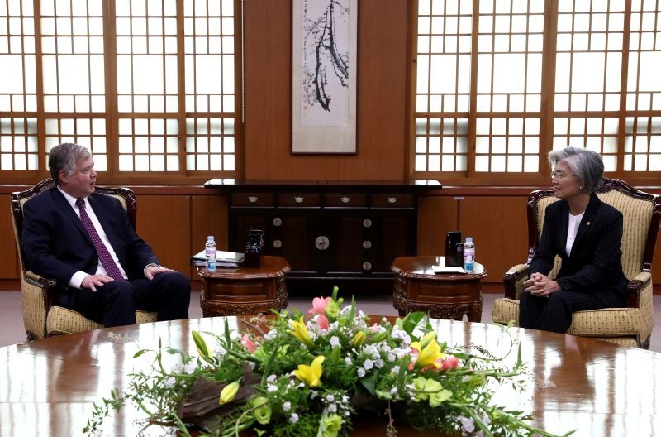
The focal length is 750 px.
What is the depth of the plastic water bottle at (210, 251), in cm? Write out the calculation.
Endpoints: (211, 235), (210, 270)
Physical size ~ 20.9 cm
Size in pixels = sqrt((211 - 210)**2 + (270 - 235)**2) = 35 px
Distance = focal length * physical size / size in pixels = 750 * 20.9 / 35 = 447.9 cm
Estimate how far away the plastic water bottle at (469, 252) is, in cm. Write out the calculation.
Endpoints: (469, 236), (469, 273)
Physical size ~ 21.2 cm
Size in pixels = 273 - 236 = 37 px
Distance = focal length * physical size / size in pixels = 750 * 21.2 / 37 = 429.7 cm
